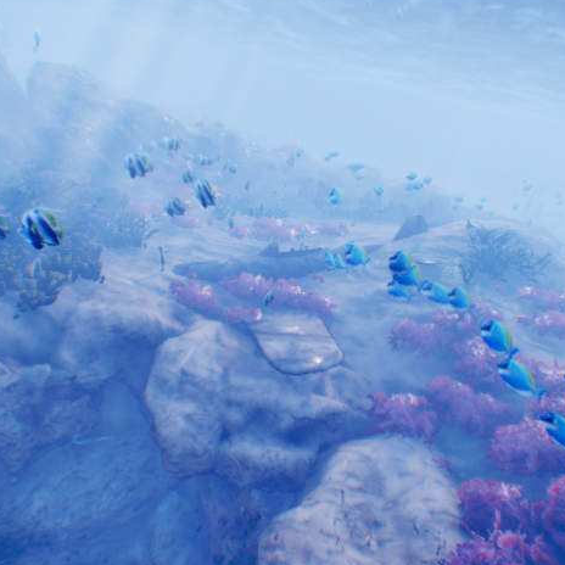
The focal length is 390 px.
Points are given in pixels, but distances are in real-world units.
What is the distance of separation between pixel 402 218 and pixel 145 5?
37063mm

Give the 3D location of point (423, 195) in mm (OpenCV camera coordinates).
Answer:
(8787, -5456, 23387)

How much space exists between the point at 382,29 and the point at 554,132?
6731cm

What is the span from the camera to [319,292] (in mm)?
12556

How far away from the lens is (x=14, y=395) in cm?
838

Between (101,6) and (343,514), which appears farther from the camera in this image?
(101,6)

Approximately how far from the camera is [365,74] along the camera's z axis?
176ft

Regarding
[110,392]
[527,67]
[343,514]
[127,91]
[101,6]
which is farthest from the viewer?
[101,6]

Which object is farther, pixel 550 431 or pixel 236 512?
pixel 236 512

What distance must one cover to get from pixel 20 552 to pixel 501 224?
1840cm

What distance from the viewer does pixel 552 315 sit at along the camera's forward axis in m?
11.0

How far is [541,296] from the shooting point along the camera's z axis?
12.3 metres

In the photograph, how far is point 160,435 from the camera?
859 cm

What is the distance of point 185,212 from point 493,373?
1414 centimetres

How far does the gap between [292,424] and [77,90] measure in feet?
71.0

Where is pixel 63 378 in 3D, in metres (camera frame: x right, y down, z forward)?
(-4.78, 2.06, 9.08)

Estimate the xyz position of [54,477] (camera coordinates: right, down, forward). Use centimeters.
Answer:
(-500, 427, 927)

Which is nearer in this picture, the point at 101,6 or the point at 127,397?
the point at 127,397

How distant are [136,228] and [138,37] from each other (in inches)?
3017

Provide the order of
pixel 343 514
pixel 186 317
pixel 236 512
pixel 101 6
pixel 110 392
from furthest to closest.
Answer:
pixel 101 6 > pixel 186 317 > pixel 110 392 > pixel 236 512 > pixel 343 514

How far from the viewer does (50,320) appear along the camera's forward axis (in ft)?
31.3

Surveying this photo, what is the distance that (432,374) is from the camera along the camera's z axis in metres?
10.3

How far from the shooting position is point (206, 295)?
469 inches
